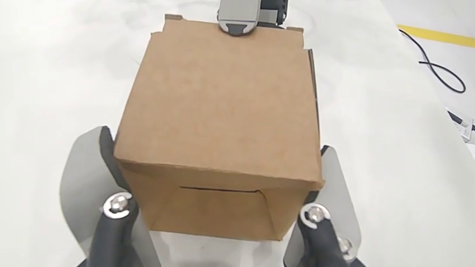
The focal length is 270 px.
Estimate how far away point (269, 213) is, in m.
0.13
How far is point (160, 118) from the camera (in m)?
0.11
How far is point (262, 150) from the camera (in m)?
0.11
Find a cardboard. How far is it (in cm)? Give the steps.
Location: (217, 147)
Opposite edges: (122, 118), (319, 141)
Size in pixels = √((319 − 122)² + (141 − 118)²) = 198 px
Actual size ≈ 8.0 cm
Depth = focal length × actual size ÷ size in pixels = 270 × 8.0 ÷ 198 = 10.9 cm
